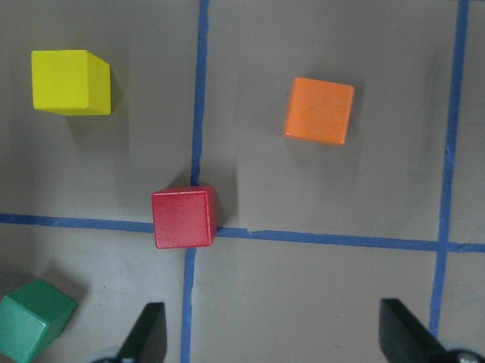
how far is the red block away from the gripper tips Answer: 15.6 cm.
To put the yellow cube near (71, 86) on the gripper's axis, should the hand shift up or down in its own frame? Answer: Up.
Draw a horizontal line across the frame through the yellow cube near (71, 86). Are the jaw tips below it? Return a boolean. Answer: True.
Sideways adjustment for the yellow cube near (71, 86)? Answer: Left: 15.6 cm.
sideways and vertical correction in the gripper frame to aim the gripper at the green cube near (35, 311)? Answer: Left: 19.9 cm / down: 7.7 cm.
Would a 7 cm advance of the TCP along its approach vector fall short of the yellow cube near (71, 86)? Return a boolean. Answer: True
